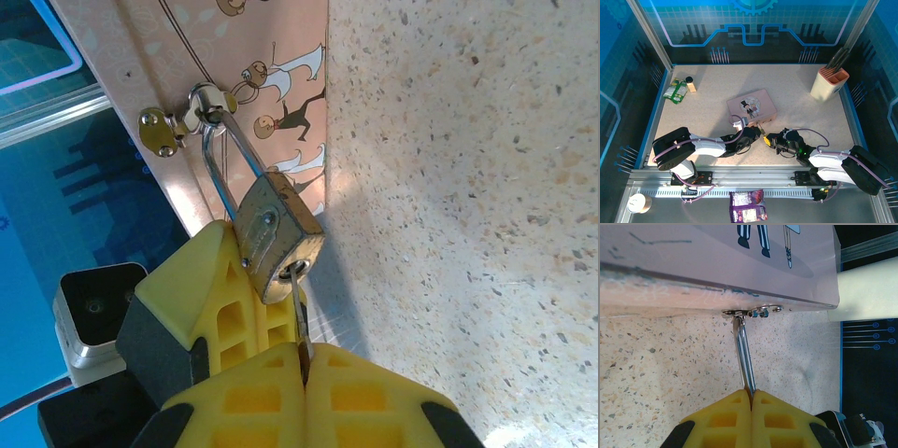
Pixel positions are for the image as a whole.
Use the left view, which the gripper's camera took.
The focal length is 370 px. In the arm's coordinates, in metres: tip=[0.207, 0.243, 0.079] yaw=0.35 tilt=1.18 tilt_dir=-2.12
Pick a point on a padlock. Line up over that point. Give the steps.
Padlock: at (278, 241)
Where the gripper would land: (511, 245)
Offset right in the picture: about -0.031 m
Offset up in the picture: about 0.009 m
Picture right, in the arm's axes = (cos(yaw), sin(yaw)) = (cos(0.35), sin(0.35)) = (0.939, 0.343)
Picture up, in the arm's axes = (-sin(yaw), cos(yaw)) = (-0.343, 0.939)
Move = offset right * picture right + offset up * picture up = -0.031 * (0.939, 0.343) + 0.009 * (-0.343, 0.939) = (-0.032, -0.002) m
New position = tip + move = (0.207, 0.243) + (-0.032, -0.002) = (0.175, 0.241) m
Distance to move = sqrt((-0.032)^2 + (-0.002)^2) = 0.032 m
Lined up already (within 0.02 m)? 0.032 >= 0.02, so no
